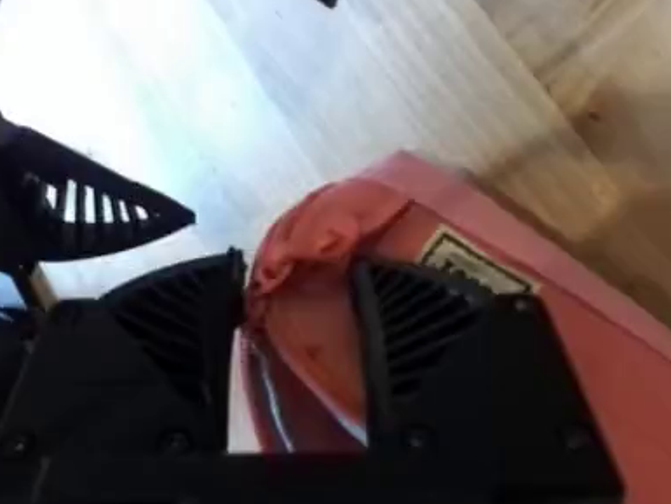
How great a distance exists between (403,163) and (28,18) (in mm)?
247

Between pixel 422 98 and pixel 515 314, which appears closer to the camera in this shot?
pixel 515 314

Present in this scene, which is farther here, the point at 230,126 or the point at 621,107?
the point at 230,126

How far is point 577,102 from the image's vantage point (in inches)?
8.98

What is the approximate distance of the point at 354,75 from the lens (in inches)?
10.36

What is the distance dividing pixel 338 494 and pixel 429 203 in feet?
0.45

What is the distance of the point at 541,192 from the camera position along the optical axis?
0.24m

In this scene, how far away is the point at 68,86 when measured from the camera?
0.34 meters

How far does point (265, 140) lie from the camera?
28.6cm

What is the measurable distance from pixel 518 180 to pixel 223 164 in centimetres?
13.4

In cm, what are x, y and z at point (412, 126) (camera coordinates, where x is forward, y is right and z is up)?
(25.5, 3.0, 5.0)

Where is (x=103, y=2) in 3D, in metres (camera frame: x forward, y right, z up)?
(0.318, -0.120, 0.130)

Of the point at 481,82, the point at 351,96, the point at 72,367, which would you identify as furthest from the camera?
the point at 351,96

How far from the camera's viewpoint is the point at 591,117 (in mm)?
227

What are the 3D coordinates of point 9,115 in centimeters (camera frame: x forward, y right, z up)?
(36.0, -19.2, 8.0)

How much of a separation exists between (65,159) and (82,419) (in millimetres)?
131

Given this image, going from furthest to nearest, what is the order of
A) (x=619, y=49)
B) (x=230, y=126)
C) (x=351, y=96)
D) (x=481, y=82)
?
(x=230, y=126), (x=351, y=96), (x=481, y=82), (x=619, y=49)

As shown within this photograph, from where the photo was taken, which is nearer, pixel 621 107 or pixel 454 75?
pixel 621 107

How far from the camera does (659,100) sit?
21.7cm

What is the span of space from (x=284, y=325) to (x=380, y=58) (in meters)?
0.12

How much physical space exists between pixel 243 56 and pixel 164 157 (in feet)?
0.22

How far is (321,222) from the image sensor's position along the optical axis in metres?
0.21

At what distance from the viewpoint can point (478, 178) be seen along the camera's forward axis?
247mm
